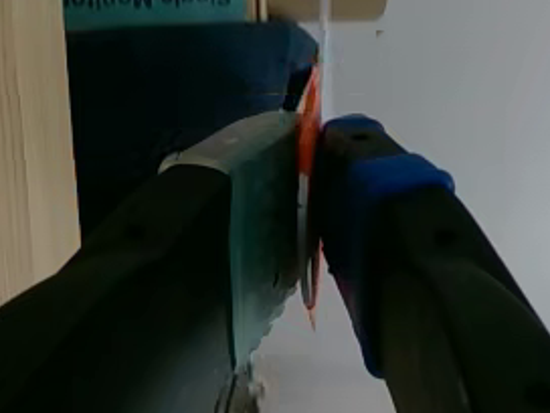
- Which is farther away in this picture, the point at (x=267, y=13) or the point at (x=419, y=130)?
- the point at (x=419, y=130)
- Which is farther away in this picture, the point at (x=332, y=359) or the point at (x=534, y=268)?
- the point at (x=332, y=359)
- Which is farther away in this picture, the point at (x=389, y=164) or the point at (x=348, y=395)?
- the point at (x=348, y=395)
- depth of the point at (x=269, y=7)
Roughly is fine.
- 0.6 m
